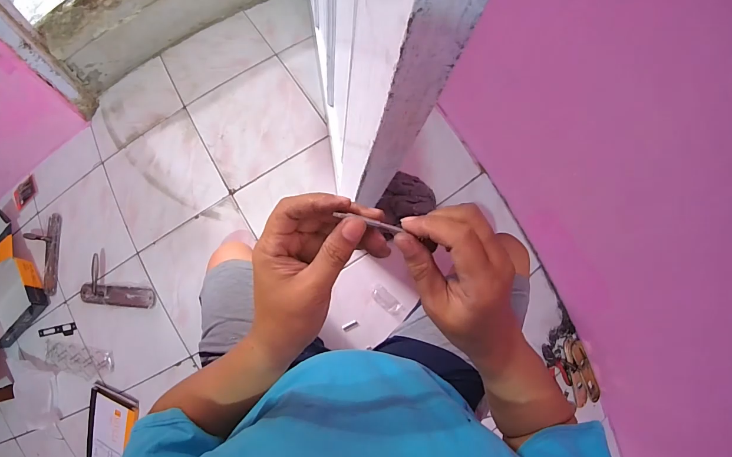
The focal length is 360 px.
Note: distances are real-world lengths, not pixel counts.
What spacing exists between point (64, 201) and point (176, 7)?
0.658 meters

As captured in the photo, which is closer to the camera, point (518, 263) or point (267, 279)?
point (267, 279)

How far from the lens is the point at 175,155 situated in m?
0.843

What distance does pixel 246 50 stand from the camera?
914mm

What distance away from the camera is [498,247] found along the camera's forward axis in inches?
9.53

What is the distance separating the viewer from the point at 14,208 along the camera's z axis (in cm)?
71.9

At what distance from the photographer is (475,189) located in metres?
0.895

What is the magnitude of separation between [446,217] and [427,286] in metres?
0.054

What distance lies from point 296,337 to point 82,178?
37.12 inches

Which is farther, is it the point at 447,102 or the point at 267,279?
the point at 447,102

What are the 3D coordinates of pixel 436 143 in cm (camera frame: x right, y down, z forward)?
(18.4, -21.4, 90.3)

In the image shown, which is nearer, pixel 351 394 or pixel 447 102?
pixel 351 394

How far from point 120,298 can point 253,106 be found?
618 mm

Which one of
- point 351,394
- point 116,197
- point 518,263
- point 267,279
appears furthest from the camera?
point 116,197

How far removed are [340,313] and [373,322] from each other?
8.4cm

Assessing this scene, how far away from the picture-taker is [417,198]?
2.778ft

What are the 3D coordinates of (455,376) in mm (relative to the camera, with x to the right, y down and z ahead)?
(138, 223, 500)

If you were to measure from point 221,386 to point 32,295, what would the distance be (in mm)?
832

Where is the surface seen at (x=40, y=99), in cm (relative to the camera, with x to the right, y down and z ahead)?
(-85.4, -31.9, 62.0)

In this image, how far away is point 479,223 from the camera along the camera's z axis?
0.244 metres

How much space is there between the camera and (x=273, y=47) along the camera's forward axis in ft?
2.996

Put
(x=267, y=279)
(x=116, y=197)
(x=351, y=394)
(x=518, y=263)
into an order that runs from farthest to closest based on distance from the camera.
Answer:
(x=116, y=197) > (x=518, y=263) > (x=351, y=394) > (x=267, y=279)

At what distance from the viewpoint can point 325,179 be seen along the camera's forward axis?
2.782 feet
